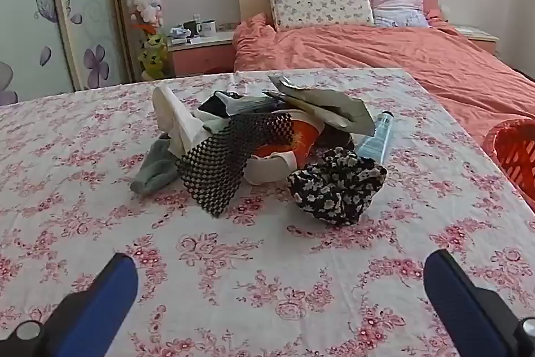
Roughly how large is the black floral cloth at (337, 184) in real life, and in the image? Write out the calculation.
True size ≈ 6.5 cm
Opposite edges: (308, 165), (369, 205)
Size in the image = √((369 − 308)² + (205 − 165)²) = 73 px
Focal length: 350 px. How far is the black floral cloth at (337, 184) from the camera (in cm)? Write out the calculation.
Depth = focal length × true size ÷ size in the image = 350 × 6.5 ÷ 73 = 31.2 cm
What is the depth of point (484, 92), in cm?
122.4
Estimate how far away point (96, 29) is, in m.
1.83
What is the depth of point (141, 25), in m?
2.12
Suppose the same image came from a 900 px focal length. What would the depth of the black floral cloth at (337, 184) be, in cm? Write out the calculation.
Depth = focal length × true size ÷ size in the image = 900 × 6.5 ÷ 73 = 80.1 cm
